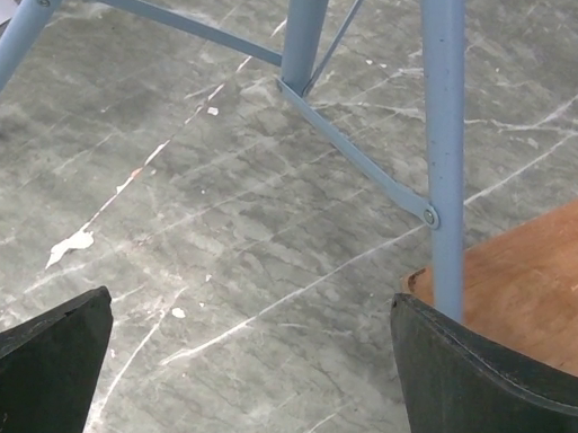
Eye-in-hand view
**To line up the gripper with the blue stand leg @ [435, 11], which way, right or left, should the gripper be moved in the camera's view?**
Right.

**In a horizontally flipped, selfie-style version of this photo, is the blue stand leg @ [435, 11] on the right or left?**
Left.

